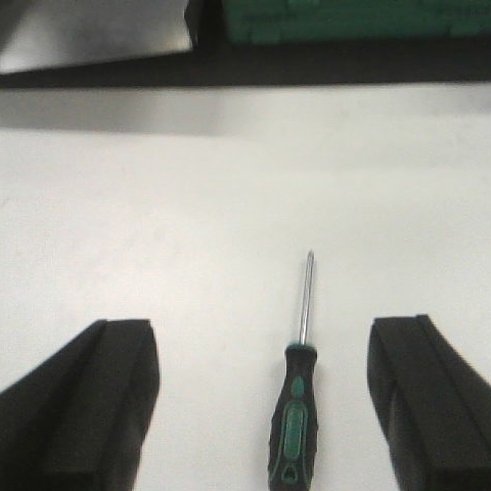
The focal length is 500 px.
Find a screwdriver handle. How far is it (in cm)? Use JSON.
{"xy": [295, 427], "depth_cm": 31.8}
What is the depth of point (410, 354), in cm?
9.5
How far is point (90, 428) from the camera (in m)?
0.08
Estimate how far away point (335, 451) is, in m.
0.35
